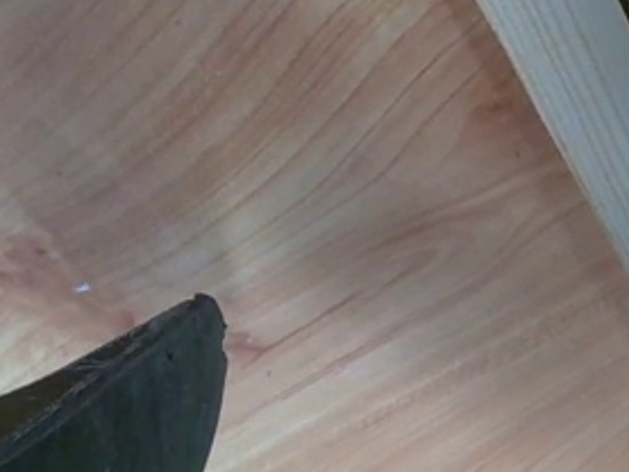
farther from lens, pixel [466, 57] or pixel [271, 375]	Pixel [271, 375]
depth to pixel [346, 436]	18 cm
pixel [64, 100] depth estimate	15 cm
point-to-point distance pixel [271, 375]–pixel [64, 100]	6 cm
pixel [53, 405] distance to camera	11 cm
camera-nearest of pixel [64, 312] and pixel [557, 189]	Pixel [557, 189]
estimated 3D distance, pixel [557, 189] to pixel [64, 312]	8 cm
